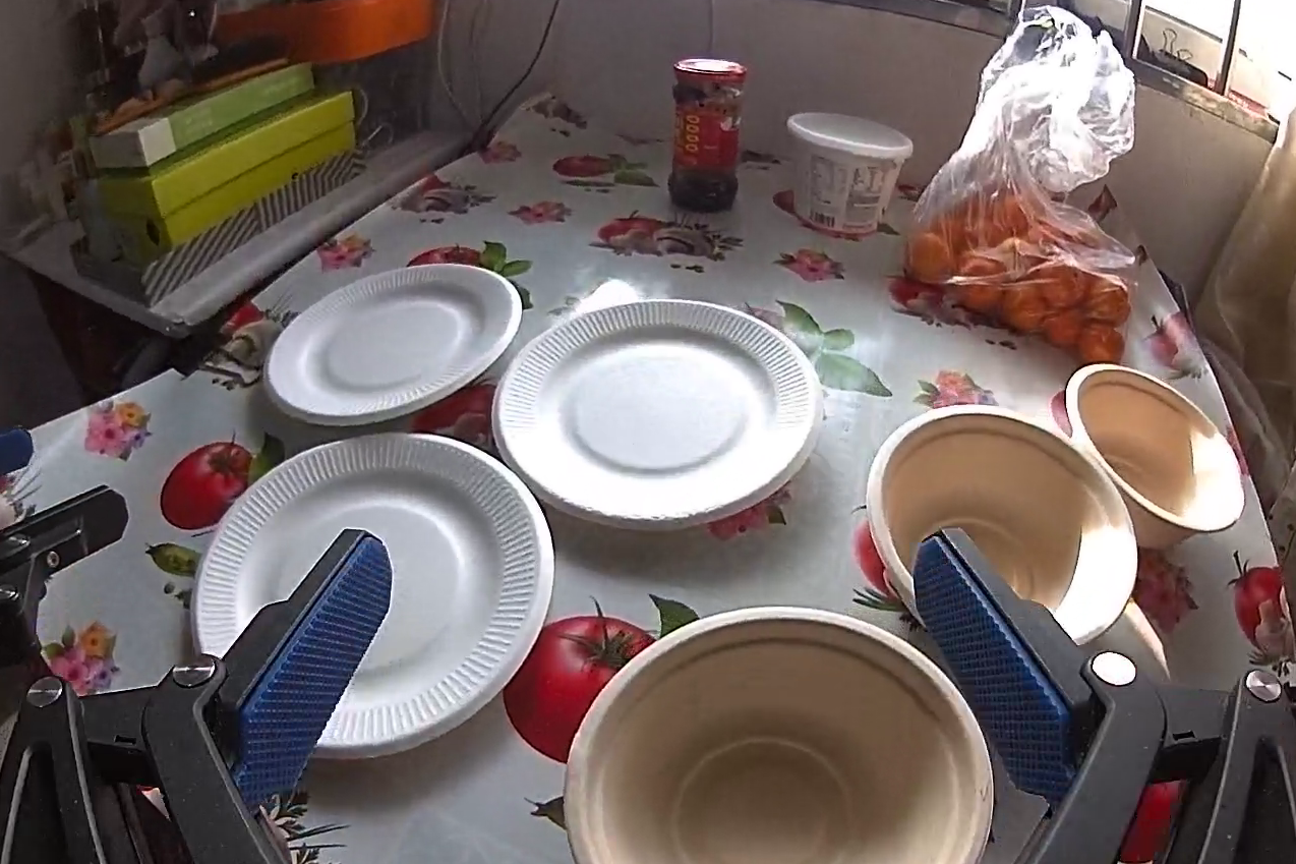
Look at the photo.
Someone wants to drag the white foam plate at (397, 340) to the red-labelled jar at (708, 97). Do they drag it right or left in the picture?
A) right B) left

A)

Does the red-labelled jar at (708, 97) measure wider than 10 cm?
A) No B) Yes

A)

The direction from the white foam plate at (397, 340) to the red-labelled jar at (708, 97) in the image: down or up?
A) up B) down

A)

